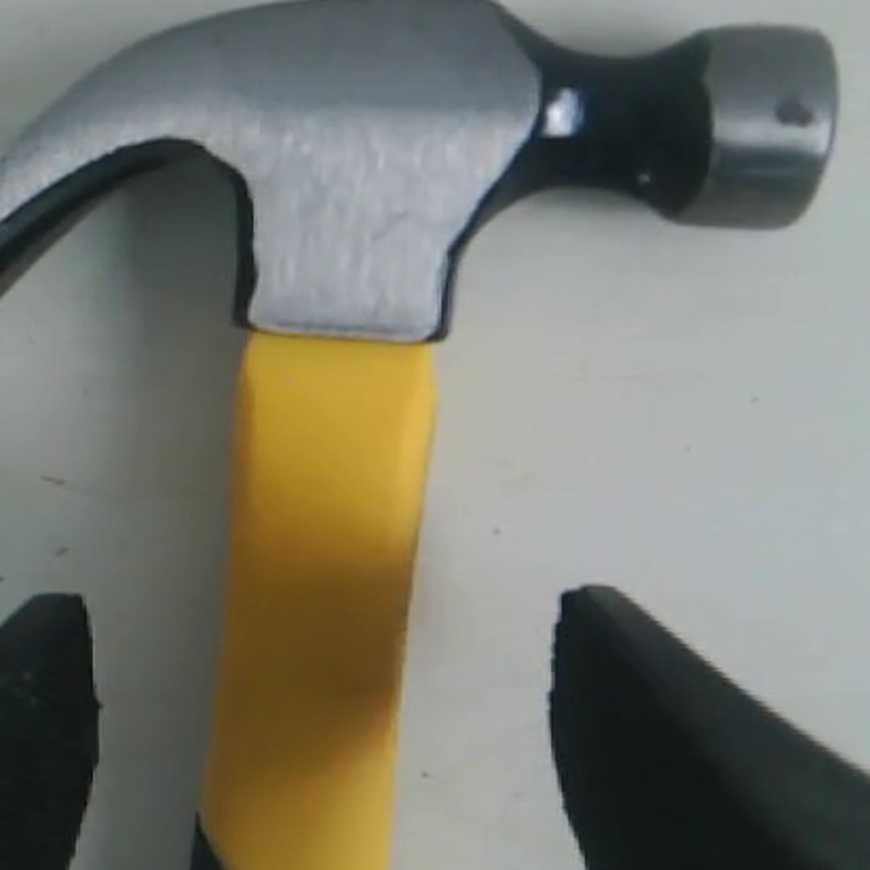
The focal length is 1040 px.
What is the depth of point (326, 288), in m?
0.117
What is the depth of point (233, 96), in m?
0.114
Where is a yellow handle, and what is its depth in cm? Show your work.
Location: (317, 611)
Endpoints: (224, 624), (407, 639)
Apparent size = √((407 - 224)² + (639 - 624)²) = 184 px
Actual size ≈ 2.2 cm
Distance from the camera = focal length × actual size / apparent size = 1040 × 2.2 / 184 = 12.4 cm
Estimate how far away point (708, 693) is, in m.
0.091
